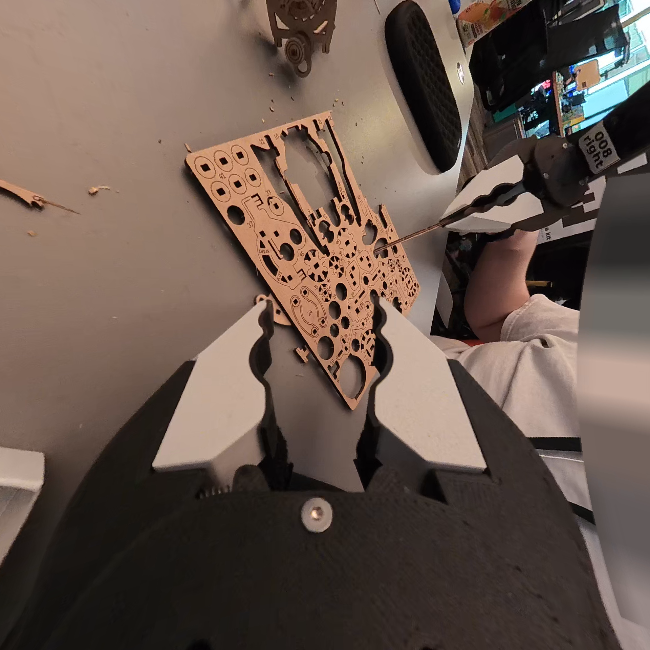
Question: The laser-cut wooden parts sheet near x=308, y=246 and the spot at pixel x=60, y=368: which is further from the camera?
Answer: laser-cut wooden parts sheet near x=308, y=246

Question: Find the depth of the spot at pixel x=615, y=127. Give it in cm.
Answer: 24

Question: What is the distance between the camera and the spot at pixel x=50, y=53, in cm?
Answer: 10

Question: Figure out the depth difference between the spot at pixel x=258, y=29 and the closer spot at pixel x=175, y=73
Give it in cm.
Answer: 4

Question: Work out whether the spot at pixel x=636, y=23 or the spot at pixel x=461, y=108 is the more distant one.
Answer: spot at pixel x=636, y=23

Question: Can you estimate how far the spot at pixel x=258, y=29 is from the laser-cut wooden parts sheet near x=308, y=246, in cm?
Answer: 14

